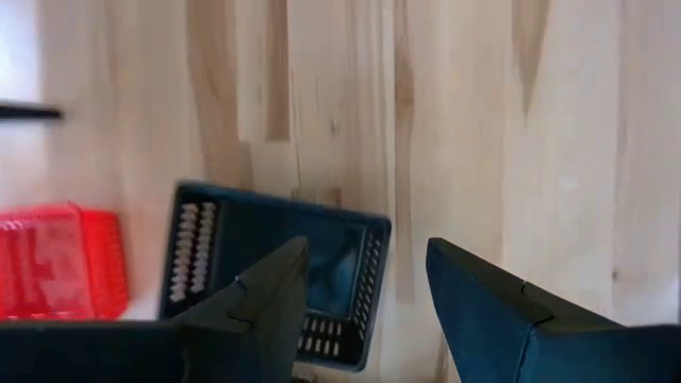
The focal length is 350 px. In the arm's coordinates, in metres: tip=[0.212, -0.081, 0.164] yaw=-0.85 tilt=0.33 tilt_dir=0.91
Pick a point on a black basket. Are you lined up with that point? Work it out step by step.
Black basket: at (232, 223)
Spot straight below the gripper: (371, 217)
Error right in the image ≈ -0.119 m
Error up in the image ≈ -0.010 m
Image right, in the arm's axes = (cos(yaw), sin(yaw)) = (cos(-0.85), sin(-0.85)) = (0.660, -0.751)
Image up, in the arm's axes = (-sin(yaw), cos(yaw)) = (0.751, 0.660)
Move = error right × image right + error up × image up = -0.119 × (0.660, -0.751) + (-0.010) × (0.751, 0.660) = (-0.086, 0.083) m
Goal = tip + move = (0.212, -0.081) + (-0.086, 0.083) = (0.126, 0.002) m
Distance to move = √((-0.086)² + 0.083²) = 0.120 m
Lined up (within 0.02 m)? 0.120 ≥ 0.02, so no
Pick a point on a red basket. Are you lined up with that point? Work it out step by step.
Red basket: at (62, 267)
Spot straight below the gripper: (371, 217)
Error right in the image ≈ -0.275 m
Error up in the image ≈ -0.049 m
Image right, in the arm's axes = (cos(yaw), sin(yaw)) = (cos(-0.85), sin(-0.85)) = (0.660, -0.751)
Image up, in the arm's axes = (-sin(yaw), cos(yaw)) = (0.751, 0.660)
Move = error right × image right + error up × image up = -0.275 × (0.660, -0.751) + (-0.049) × (0.751, 0.660) = (-0.218, 0.174) m
Goal = tip + move = (0.212, -0.081) + (-0.218, 0.174) = (-0.006, 0.093) m
Distance to move = √((-0.218)² + 0.174²) = 0.279 m
Lined up (within 0.02 m)? 0.279 ≥ 0.02, so no
